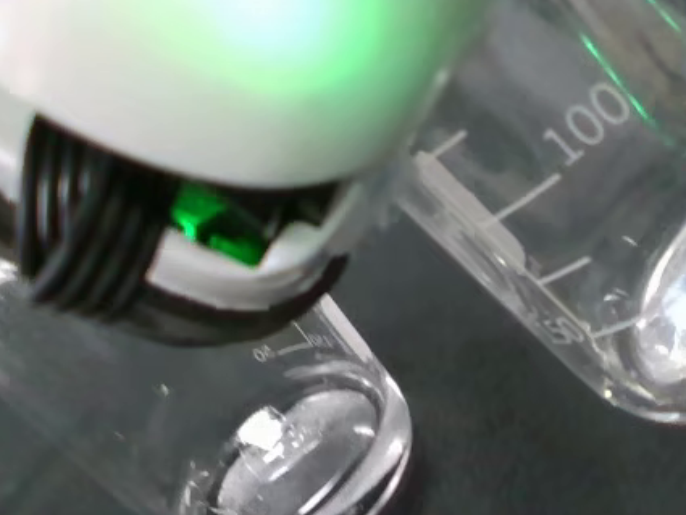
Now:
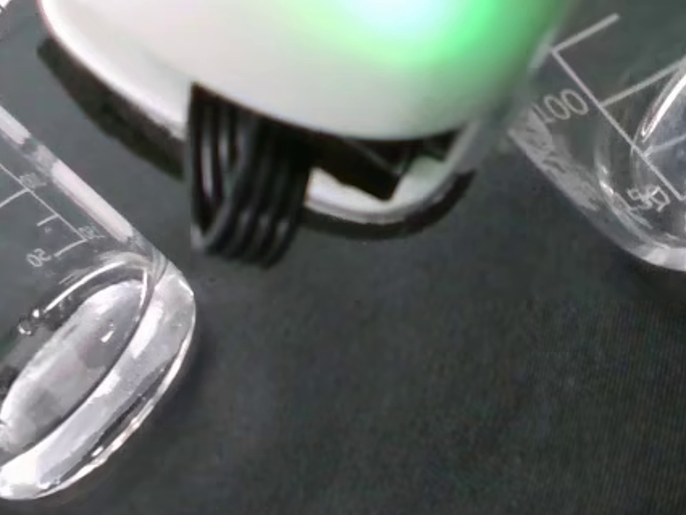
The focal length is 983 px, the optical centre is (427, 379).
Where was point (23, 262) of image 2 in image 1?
[278, 371]
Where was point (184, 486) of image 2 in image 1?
out of view
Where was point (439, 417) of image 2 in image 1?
out of view
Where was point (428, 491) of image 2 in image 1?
out of view
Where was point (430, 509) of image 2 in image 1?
out of view
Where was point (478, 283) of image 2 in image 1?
out of view
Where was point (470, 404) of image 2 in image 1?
out of view
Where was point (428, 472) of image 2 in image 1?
out of view
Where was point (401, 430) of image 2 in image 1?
out of view
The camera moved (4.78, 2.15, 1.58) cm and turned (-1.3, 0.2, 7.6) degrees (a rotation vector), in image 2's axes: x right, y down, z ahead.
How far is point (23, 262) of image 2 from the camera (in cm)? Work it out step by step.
In image 1: (278, 371)
Lens distortion: small
Corrected for the turn = (278, 371) rotated by (1.3, -0.2, -7.6) degrees = (273, 369)
Disparity in x = 273 - 23 = 250 px
Pixels from centre = 273 - 427 = -154 px
Depth = (focal length · move right - pixels from centre · move ahead) / disparity = (983 · 4.78 - (-154) · 1.58) / 250 = (4698.74 - (-243.32)) / 250 = 4942.06 / 250 = 19.8 cm
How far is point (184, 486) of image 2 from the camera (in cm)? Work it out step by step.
In image 1: out of view, so can't triangulate
Estimated depth ≈ 18.4 cm
